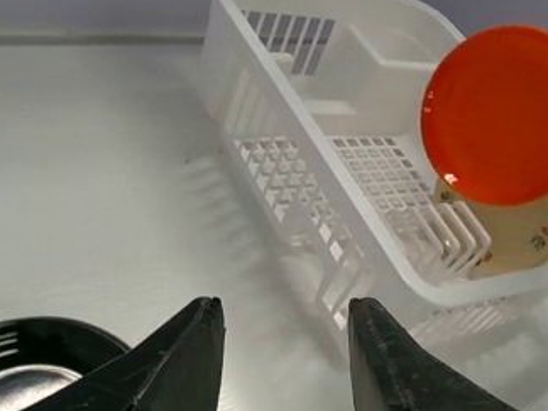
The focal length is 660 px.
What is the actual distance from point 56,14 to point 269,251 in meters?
0.40

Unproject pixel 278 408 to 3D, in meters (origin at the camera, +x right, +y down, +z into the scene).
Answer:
(0.003, 0.157, 0.505)

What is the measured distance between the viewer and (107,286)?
0.54 meters

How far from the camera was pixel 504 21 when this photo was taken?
0.97 m

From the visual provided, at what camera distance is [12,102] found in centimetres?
66.0

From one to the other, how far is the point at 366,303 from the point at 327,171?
403 millimetres

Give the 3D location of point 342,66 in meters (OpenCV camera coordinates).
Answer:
(0.084, -0.167, 0.807)

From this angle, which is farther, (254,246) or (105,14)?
(105,14)

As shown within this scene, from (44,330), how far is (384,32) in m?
0.57

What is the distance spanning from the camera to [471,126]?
0.58m

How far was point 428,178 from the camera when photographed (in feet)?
2.62

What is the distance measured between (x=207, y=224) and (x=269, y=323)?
12.1 cm

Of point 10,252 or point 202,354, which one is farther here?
point 10,252

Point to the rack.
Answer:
(322, 126)

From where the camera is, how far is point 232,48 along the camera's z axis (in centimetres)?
65.2

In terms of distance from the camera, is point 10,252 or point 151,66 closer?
point 10,252

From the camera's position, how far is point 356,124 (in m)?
0.81

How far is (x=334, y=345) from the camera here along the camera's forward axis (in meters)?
0.57
